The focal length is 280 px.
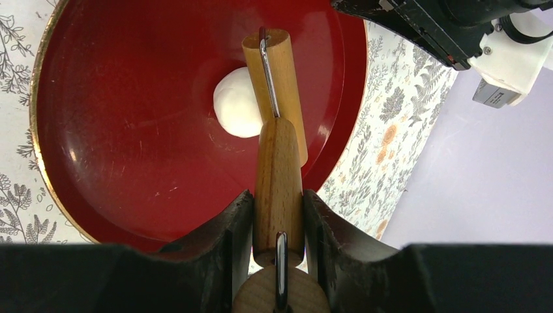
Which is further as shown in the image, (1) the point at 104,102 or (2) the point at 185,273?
(1) the point at 104,102

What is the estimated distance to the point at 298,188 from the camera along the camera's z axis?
5.37 inches

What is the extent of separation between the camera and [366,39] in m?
0.285

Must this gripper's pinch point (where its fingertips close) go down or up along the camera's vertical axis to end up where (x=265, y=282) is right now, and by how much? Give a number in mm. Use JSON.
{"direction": "down", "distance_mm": 20}

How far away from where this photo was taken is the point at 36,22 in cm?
15.1

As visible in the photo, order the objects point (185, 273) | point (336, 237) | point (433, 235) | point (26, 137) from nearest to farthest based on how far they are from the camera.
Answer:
point (185, 273), point (336, 237), point (26, 137), point (433, 235)

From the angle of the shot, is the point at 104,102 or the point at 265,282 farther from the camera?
the point at 104,102

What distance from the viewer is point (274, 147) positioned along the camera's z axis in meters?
0.149

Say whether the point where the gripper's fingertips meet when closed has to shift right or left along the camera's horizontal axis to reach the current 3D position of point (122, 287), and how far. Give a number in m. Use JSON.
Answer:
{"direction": "left", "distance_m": 0.017}

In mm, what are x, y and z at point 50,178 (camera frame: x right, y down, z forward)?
(-136, 11, 166)

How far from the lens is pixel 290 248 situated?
0.113m

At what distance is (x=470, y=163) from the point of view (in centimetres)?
56.0

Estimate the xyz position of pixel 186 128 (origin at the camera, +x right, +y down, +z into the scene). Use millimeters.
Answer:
(-76, -26, 232)

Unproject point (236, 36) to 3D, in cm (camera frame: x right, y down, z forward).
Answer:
(-3.4, -9.7, 22.2)

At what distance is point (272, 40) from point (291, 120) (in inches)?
1.91

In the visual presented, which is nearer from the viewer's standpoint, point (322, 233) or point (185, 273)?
point (185, 273)

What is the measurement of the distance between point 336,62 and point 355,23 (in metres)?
0.046

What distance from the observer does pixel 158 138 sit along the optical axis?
220 millimetres

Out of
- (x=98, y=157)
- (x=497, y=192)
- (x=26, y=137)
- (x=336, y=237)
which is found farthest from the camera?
(x=497, y=192)

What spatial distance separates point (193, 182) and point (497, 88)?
272mm

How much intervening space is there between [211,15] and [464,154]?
565 mm

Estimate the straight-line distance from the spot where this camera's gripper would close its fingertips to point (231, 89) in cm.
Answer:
10.0

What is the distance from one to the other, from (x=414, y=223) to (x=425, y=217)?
0.107 ft

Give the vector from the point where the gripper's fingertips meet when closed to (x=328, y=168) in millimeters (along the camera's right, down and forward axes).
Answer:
(63, -7, 210)

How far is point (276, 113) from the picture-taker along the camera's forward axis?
171 millimetres

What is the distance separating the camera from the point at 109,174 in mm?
209

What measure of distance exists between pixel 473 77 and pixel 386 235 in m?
0.411
